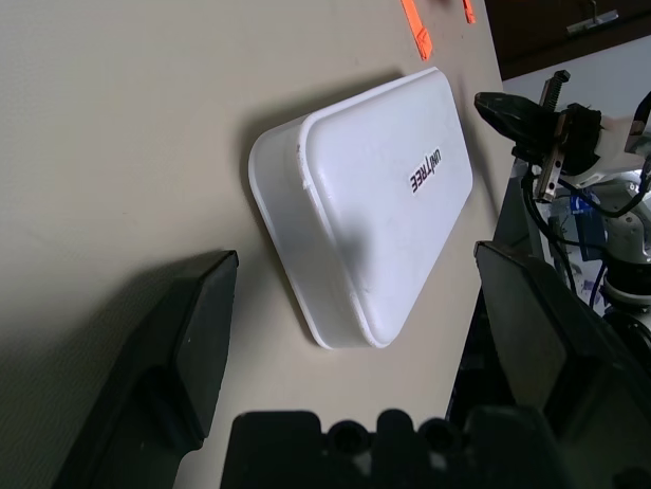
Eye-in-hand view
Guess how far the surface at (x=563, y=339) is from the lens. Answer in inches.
3.0

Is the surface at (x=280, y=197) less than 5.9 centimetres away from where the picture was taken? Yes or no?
No.

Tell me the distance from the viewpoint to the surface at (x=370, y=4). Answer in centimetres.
26.1

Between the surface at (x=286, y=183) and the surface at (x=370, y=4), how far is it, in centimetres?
18.8

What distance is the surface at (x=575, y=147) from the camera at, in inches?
14.7

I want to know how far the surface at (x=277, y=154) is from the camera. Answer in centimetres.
13.2

